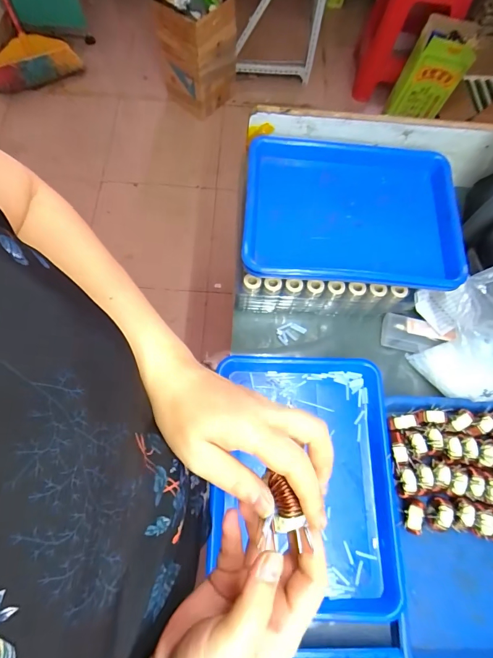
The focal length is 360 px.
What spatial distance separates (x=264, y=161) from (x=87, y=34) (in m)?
1.70

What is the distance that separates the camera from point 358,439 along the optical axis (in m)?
0.53

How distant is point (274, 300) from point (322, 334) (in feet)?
0.32

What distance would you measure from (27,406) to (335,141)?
1.952 feet

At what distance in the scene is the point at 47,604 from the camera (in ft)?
0.49

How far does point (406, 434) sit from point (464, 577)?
20.6cm

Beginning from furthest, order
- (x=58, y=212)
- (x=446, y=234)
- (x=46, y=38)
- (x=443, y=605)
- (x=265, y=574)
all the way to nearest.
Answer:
(x=46, y=38) > (x=446, y=234) > (x=443, y=605) > (x=58, y=212) > (x=265, y=574)

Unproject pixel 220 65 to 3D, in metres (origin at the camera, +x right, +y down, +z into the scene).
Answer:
(-0.102, -1.042, 1.422)

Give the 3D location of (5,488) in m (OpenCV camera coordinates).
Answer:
(-0.098, 0.065, 0.146)

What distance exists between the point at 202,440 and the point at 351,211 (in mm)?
474

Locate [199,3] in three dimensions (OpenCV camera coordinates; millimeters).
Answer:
(-161, -1122, 1238)

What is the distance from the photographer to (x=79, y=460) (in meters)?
0.17

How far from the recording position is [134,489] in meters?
0.21

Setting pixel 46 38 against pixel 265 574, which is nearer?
pixel 265 574

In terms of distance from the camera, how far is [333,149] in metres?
0.58

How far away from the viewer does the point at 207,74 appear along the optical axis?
1440 mm

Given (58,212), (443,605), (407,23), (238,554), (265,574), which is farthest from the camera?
(407,23)

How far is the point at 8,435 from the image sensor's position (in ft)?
0.49

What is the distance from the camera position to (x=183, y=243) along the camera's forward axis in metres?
1.55

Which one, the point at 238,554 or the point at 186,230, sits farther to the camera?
the point at 186,230

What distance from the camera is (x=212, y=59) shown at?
138.6cm

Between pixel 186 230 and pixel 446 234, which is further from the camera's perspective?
pixel 186 230

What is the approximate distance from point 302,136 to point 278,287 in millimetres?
256
